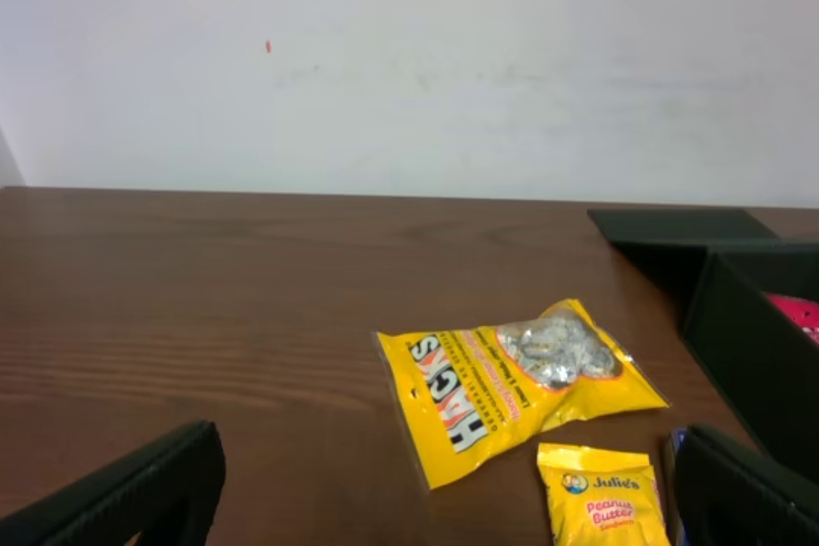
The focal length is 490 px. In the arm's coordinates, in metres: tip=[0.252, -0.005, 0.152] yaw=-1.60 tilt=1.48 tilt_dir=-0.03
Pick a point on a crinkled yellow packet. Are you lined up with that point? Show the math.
Crinkled yellow packet: at (601, 484)
Where the gripper would land if it went straight down: below the picture
Error right in the picture ≈ 0.085 m
Error up in the picture ≈ 0.097 m
Picture right, in the arm's axes = (cos(yaw), sin(yaw)) = (cos(-1.60), sin(-1.60)) = (-0.029, -1.000)
Picture up, in the arm's axes = (-sin(yaw), cos(yaw)) = (1.000, -0.029)
Move = error right * picture right + error up * picture up = 0.085 * (-0.029, -1.000) + 0.097 * (1.000, -0.029) = (0.095, -0.088) m
Target = tip + move = (0.252, -0.005) + (0.095, -0.088) = (0.347, -0.093) m
Length of the move = sqrt(0.095^2 + (-0.088)^2) = 0.129 m
Lined up (within 0.02 m)? 0.129 >= 0.02, so no
